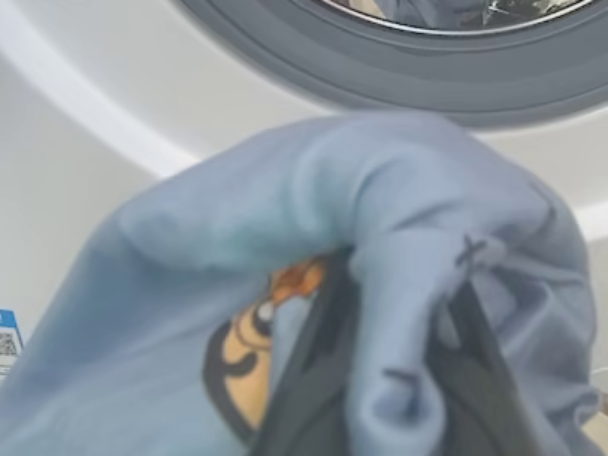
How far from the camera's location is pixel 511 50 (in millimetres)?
360

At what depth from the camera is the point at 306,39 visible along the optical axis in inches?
13.47

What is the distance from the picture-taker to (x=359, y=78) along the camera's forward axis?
0.353m

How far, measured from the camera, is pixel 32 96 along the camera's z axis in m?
0.349

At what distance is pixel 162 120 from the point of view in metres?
0.372

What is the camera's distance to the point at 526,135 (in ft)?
1.197

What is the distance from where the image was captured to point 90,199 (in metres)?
0.395
